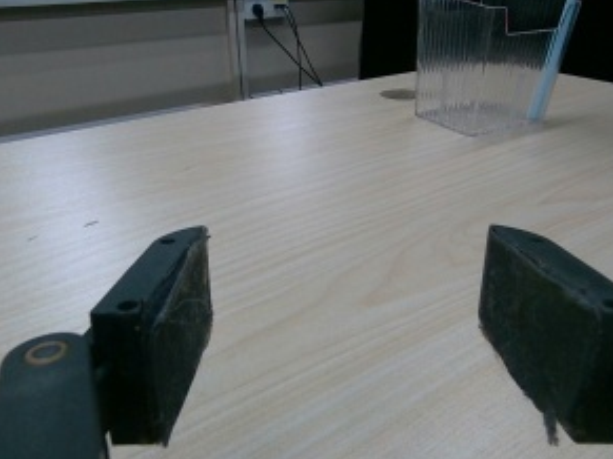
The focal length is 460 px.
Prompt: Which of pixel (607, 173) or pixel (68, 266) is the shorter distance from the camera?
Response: Pixel (68, 266)

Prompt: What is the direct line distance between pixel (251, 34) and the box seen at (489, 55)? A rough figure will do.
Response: About 140 cm

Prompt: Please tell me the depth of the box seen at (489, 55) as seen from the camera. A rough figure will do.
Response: About 36 cm

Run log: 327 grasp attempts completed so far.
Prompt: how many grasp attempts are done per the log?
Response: The log shows 327 grasp attempts completed.

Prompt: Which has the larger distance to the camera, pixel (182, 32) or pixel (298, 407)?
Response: Pixel (182, 32)

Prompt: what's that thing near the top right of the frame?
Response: It's a clear, ribbed plastic container with a light blue stick-like item at its right side.

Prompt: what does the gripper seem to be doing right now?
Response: The gripper is open and empty, with no clear task underway yet.

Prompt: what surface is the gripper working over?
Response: It's over a light wood-grain tabletop.

